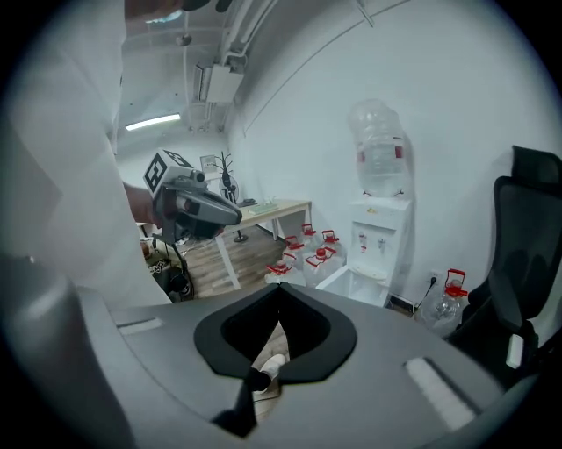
Does point (x=307, y=158) appear closer to the camera than the dispenser at (x=379, y=232) in this picture?
(a) Yes
(b) No
(b) No
what is distance of point (x=299, y=134) to the camera
(a) 0.3 m
(b) 0.1 m
(c) 1.2 m
(d) 0.6 m
(c) 1.2 m
If you measured from the camera, would point (x=257, y=235) or point (x=271, y=152) be closer?
(a) point (x=257, y=235)
(b) point (x=271, y=152)
(b) point (x=271, y=152)
Find out if point (x=371, y=153) is farther than 0.3 m from the camera
(a) No
(b) Yes
(b) Yes
Estimate the camera's range to point (x=274, y=340).
(a) 0.2 m
(b) 0.4 m
(c) 0.7 m
(d) 0.1 m
(c) 0.7 m
Less than 2 m between the lens and point (x=173, y=144)?
(a) Yes
(b) No
(b) No
